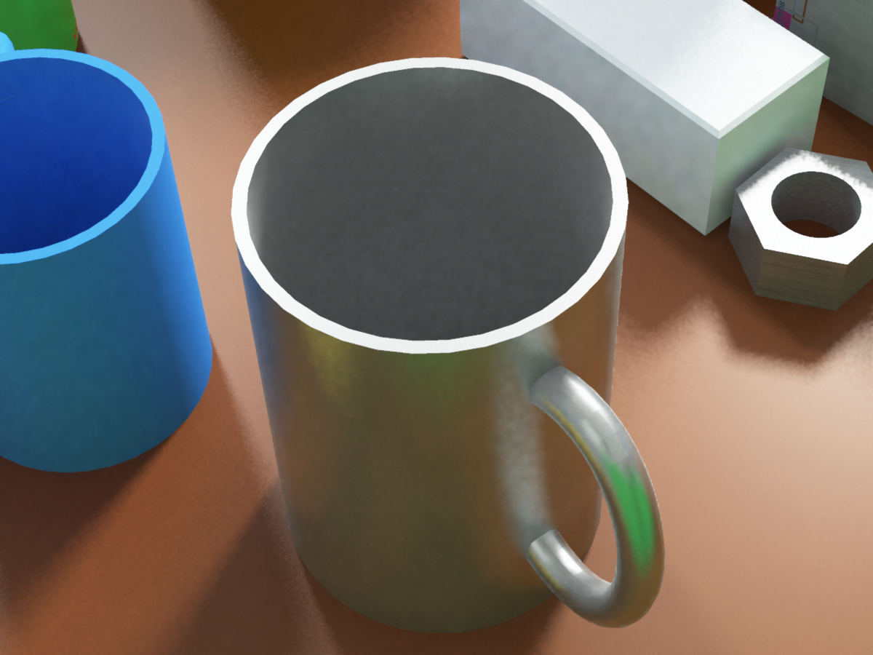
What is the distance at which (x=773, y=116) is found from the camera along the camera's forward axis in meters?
0.48

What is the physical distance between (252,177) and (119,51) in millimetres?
205

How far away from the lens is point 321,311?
1.402ft

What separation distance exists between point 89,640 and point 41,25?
0.19 m

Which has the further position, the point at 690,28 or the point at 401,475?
the point at 690,28

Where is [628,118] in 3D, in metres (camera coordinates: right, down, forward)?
(0.054, -0.059, 0.492)

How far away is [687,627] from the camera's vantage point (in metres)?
0.42

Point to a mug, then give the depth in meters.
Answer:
[457,426], 0.353 meters

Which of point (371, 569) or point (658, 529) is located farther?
point (371, 569)

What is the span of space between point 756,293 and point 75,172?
0.19m

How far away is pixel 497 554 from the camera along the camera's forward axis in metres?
0.40

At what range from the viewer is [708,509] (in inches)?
17.39

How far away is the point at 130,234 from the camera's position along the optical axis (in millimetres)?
401

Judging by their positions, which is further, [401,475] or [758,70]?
[758,70]

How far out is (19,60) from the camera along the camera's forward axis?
428 millimetres

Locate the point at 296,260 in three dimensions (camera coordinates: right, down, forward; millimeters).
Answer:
(-33, -16, 404)

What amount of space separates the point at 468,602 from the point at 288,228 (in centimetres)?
9.8

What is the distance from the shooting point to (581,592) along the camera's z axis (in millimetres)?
391
